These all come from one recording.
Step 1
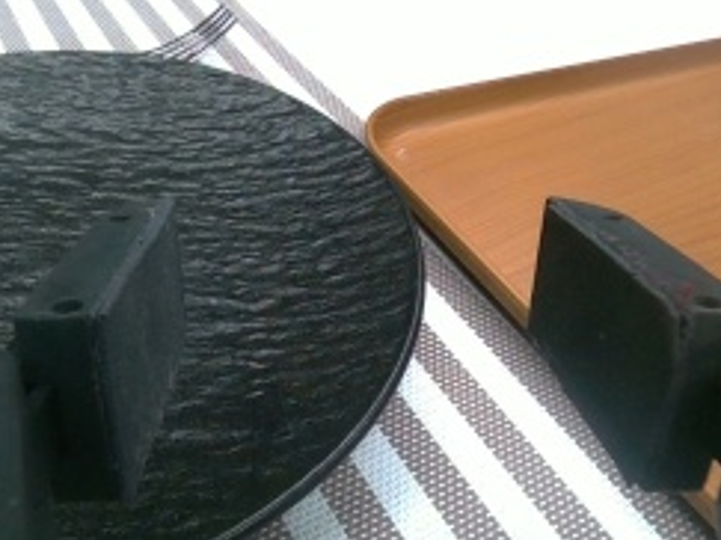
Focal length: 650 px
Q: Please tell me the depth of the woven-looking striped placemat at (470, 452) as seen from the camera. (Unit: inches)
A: approx. 6.9 inches
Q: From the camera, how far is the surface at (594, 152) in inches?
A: approx. 11.4 inches
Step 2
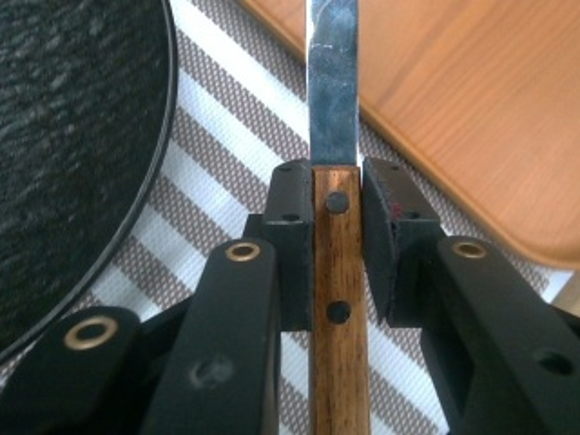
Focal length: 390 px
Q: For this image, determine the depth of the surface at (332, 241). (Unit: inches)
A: approx. 4.2 inches
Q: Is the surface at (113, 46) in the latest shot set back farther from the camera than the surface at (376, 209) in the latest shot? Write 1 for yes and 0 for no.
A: 1
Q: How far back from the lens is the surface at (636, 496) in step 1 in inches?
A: approx. 6.8 inches
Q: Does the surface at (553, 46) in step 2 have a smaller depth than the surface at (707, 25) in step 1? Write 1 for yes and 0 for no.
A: 1
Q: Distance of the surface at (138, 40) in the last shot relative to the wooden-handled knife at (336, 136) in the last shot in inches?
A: approx. 3.9 inches
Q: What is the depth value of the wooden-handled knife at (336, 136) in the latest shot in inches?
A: approx. 4.6 inches
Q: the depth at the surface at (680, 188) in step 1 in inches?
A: approx. 11.0 inches
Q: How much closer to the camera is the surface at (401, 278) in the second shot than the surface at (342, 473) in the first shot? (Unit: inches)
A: 3.2 inches
